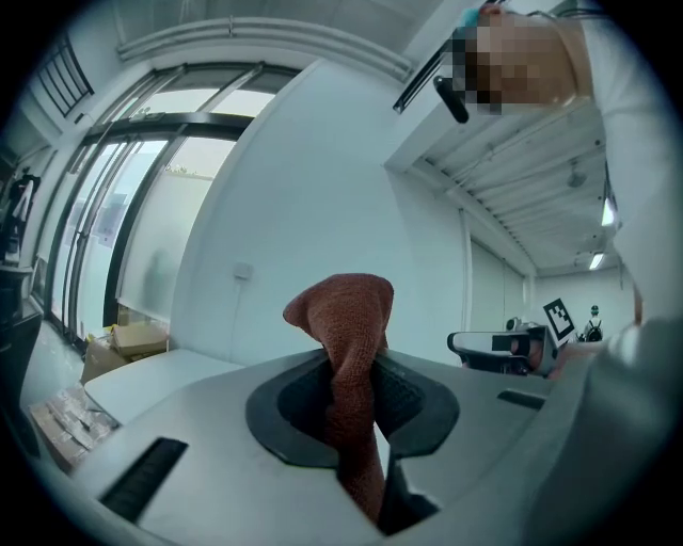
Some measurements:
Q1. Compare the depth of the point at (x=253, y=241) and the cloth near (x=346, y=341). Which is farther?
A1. It's the point at (x=253, y=241).

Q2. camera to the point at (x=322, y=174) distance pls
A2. Maybe 1059 mm.

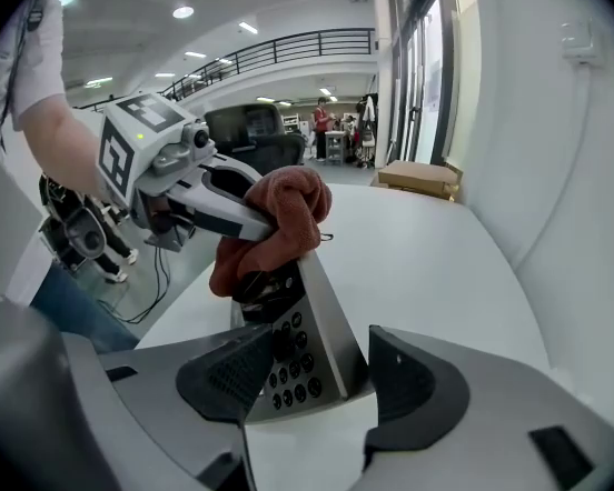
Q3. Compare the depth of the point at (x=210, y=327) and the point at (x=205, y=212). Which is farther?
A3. It's the point at (x=210, y=327).

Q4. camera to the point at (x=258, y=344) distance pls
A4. Maybe 78 mm.

